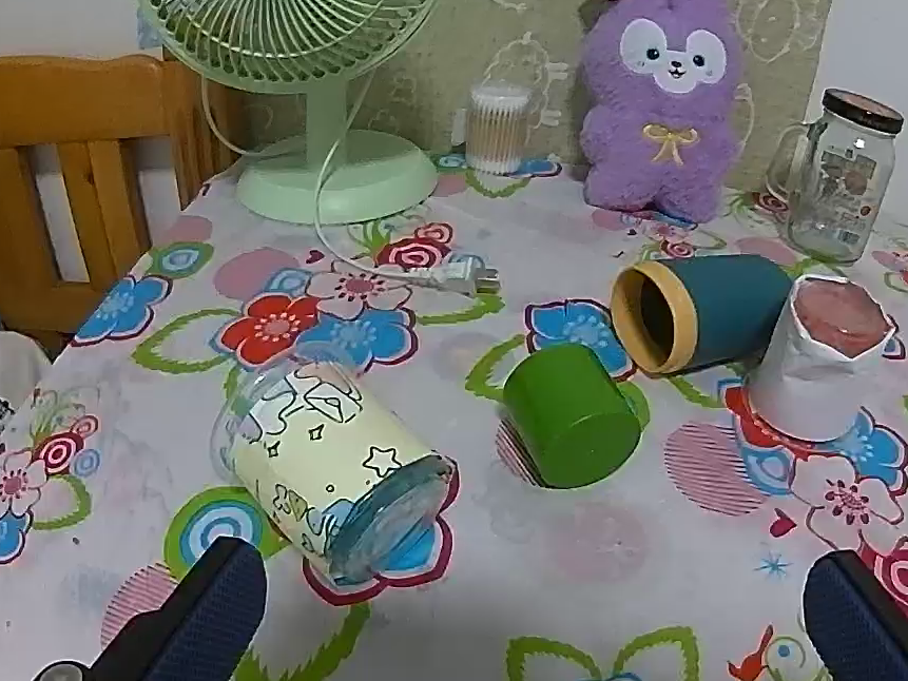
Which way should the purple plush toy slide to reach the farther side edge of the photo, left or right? left
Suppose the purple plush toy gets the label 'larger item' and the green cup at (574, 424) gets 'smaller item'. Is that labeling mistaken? no
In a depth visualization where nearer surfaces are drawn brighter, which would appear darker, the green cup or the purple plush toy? the purple plush toy
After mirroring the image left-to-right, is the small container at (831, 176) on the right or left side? left
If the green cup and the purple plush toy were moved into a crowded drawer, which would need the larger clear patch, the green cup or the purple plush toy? the purple plush toy
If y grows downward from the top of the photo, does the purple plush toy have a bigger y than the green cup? no
